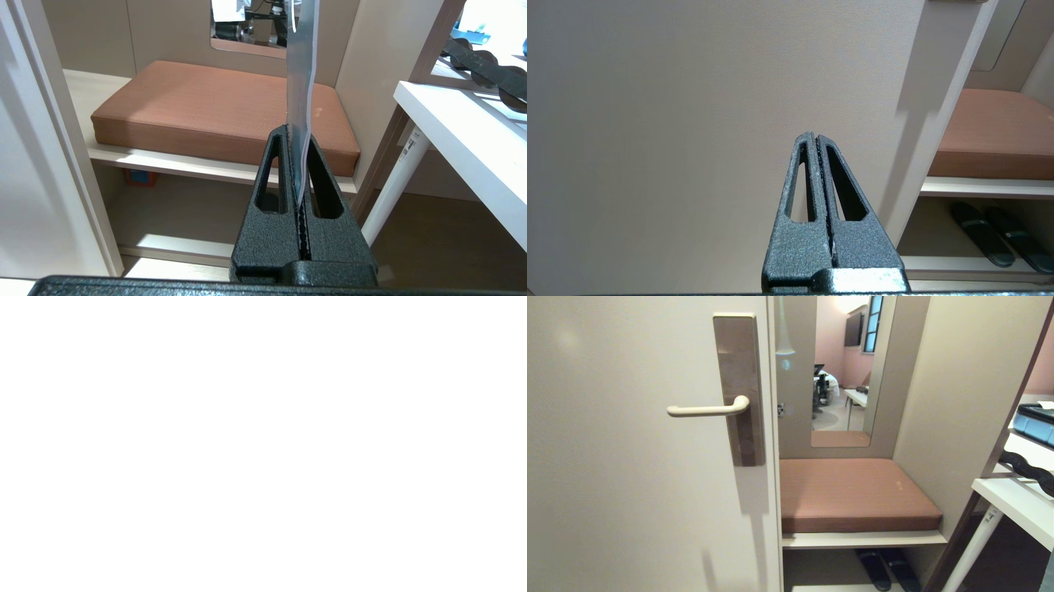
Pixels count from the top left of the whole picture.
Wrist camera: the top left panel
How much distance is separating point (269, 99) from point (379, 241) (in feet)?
2.46

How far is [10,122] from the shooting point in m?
0.48

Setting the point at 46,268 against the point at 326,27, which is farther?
the point at 326,27

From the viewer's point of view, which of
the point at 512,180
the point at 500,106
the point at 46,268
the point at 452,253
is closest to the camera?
the point at 512,180

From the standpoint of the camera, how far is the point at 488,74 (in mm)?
457

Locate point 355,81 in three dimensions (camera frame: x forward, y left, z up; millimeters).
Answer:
(799, -273, 208)

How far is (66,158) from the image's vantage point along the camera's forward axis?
1.724ft

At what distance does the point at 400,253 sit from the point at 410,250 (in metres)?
0.05

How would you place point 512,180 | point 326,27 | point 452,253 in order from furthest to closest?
point 452,253 > point 326,27 > point 512,180

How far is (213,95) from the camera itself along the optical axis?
790mm

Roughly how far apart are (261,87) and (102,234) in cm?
63.1

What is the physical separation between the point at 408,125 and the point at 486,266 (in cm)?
95.8

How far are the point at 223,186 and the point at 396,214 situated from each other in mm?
790

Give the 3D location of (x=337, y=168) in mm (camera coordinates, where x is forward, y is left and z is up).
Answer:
(692, -188, -48)

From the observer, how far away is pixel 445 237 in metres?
1.15

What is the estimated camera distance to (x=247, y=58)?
38.50 inches

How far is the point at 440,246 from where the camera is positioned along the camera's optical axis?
43.75 inches

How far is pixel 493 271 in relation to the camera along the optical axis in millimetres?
1064

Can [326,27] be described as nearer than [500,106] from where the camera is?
No

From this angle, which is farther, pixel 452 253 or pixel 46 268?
pixel 452 253

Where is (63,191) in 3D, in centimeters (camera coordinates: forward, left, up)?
(57.4, 44.1, -9.2)

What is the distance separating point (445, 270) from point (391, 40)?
95.1 centimetres

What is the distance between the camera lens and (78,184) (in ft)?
1.86
